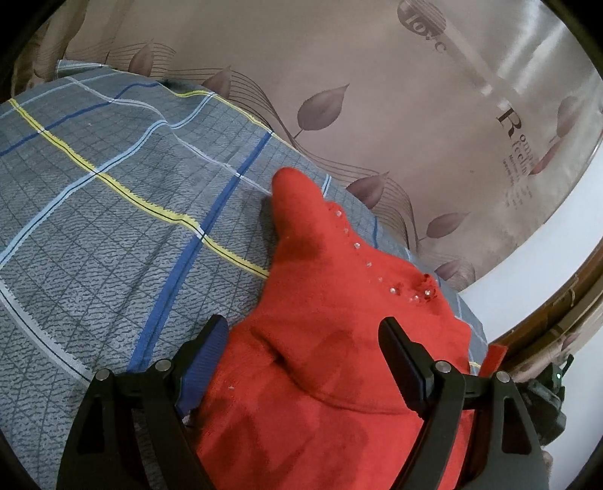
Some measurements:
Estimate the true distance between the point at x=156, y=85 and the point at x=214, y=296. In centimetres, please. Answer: My estimate is 33 cm.
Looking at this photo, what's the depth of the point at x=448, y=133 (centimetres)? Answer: The point at x=448, y=133 sits about 26 cm away.
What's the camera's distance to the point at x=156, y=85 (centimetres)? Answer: Estimated at 22 cm.
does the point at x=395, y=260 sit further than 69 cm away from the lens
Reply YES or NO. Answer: NO
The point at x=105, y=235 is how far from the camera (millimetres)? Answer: About 97 mm.
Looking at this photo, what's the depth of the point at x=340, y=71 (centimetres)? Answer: Roughly 24 cm from the viewpoint.
